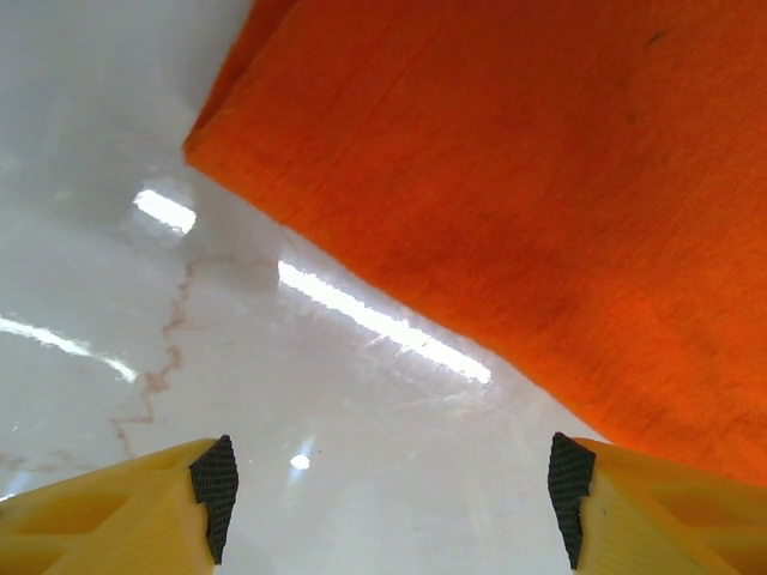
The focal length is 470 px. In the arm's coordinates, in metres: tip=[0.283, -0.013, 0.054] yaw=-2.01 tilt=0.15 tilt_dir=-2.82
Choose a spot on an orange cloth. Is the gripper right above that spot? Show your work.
Orange cloth: at (527, 179)
Where the gripper would land: (376, 346)
Error right in the image ~ 0.033 m
Error up in the image ~ 0.045 m
Image right, in the arm's axes = (cos(yaw), sin(yaw)) = (cos(-2.01), sin(-2.01)) = (-0.425, -0.905)
Image up, in the arm's axes = (-sin(yaw), cos(yaw)) = (0.905, -0.425)
Move = error right * image right + error up * image up = 0.033 * (-0.425, -0.905) + 0.045 * (0.905, -0.425) = (0.027, -0.049) m
Target = tip + move = (0.283, -0.013) + (0.027, -0.049) = (0.310, -0.062) m
Distance to move = sqrt(0.027**2 + (-0.049)**2) = 0.056 m
Lined up (within 0.02 m)? 0.056 >= 0.02, so no
